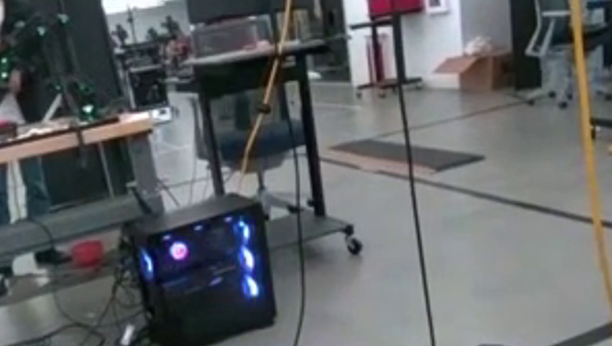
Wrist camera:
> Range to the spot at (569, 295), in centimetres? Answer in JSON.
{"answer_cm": 224.7}
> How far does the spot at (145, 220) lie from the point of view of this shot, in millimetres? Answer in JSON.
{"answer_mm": 2277}
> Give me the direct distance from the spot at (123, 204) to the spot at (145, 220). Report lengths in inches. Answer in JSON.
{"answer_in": 4.6}
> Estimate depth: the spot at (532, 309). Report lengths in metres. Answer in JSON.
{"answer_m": 2.179}
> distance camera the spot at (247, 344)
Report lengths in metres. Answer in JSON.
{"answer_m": 2.192}
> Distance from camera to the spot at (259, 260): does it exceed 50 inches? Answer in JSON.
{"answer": true}
